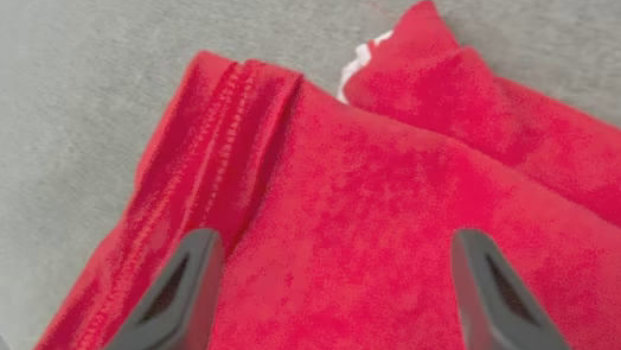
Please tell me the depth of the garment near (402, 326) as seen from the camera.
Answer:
About 6 in
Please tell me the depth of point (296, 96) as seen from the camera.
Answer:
About 7 in
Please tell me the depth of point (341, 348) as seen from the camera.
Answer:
About 6 in
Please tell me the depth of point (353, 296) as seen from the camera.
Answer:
About 6 in
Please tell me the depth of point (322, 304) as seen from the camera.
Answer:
About 6 in
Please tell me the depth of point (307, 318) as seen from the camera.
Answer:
About 7 in
